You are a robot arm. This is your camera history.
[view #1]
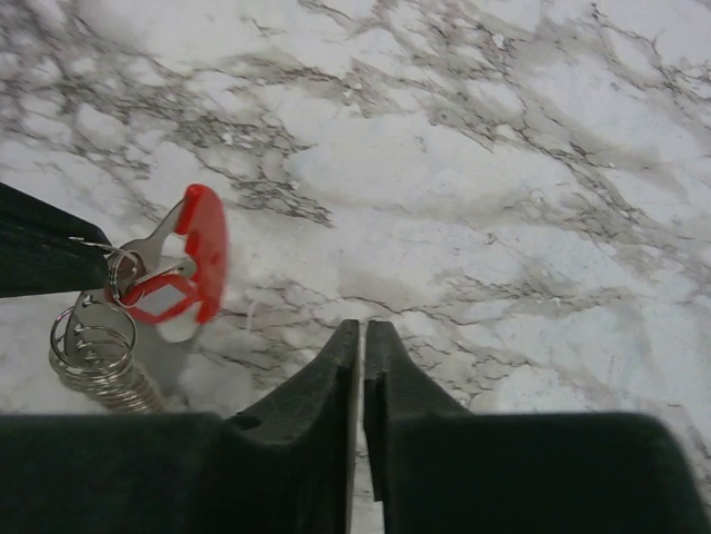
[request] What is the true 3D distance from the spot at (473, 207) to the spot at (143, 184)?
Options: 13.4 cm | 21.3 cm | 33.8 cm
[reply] 21.3 cm
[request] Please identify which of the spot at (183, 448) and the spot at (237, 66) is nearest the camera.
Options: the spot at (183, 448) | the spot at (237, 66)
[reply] the spot at (183, 448)
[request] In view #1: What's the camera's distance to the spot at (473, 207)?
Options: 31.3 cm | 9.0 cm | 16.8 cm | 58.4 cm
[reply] 31.3 cm
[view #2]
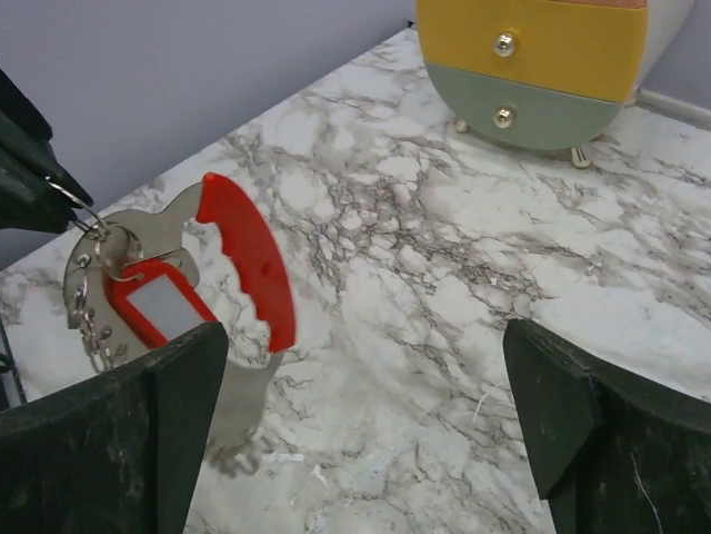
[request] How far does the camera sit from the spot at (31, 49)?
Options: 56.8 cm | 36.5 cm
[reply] 56.8 cm
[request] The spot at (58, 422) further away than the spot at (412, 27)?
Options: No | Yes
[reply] No
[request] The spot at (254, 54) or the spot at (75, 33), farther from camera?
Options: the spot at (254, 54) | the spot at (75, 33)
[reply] the spot at (254, 54)
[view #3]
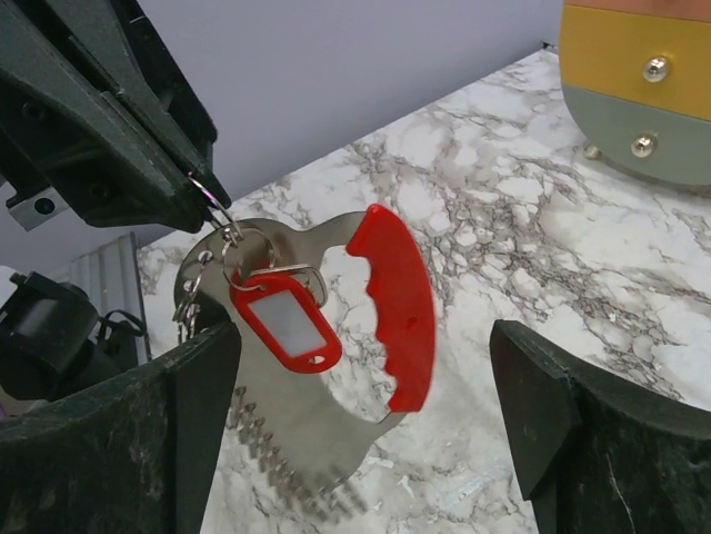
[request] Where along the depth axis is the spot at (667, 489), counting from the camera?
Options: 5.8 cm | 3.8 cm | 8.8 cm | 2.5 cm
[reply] 5.8 cm
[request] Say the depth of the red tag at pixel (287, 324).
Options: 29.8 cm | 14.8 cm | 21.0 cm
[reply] 14.8 cm
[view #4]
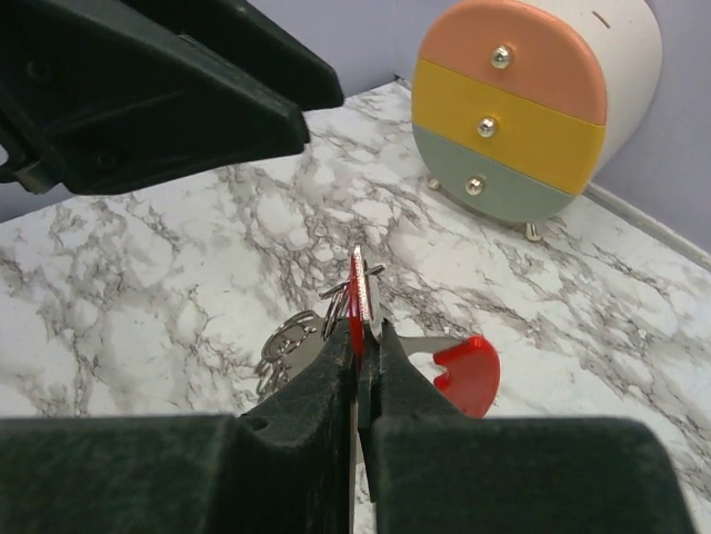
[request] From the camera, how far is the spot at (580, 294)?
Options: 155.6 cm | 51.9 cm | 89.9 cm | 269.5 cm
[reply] 51.9 cm
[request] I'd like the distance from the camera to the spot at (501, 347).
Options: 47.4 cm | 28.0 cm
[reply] 47.4 cm
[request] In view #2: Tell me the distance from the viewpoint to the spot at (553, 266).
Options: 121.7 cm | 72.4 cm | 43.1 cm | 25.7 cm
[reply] 43.1 cm
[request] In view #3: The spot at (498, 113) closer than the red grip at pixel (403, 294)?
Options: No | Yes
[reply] No
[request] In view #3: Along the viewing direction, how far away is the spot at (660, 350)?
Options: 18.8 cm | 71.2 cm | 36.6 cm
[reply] 36.6 cm
